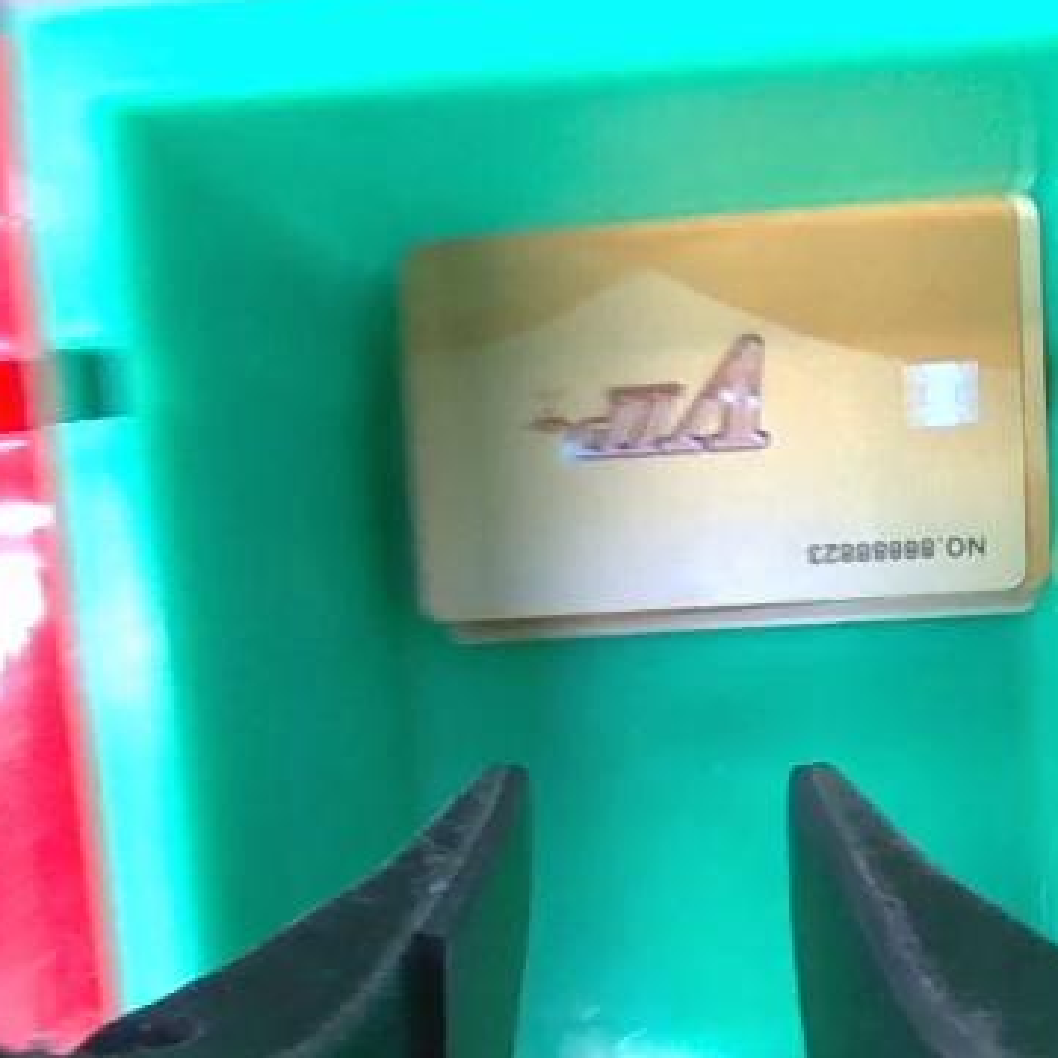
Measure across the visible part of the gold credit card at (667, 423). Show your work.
True size ~ 9.0 cm
Edge pixels: (411, 438), (1045, 401)
Size in the image = sqrt((1045 - 411)**2 + (438 - 401)**2) = 635 px
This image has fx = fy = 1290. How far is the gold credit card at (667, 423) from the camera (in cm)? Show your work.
Depth = focal length * true size / size in the image = 1290 * 9.0 / 635 = 18.3 cm
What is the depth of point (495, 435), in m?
0.185
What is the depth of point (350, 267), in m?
0.182
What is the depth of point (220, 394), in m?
0.144
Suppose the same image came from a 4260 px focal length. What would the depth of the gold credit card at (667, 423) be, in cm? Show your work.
Depth = focal length * true size / size in the image = 4260 * 9.0 / 635 = 60.4 cm
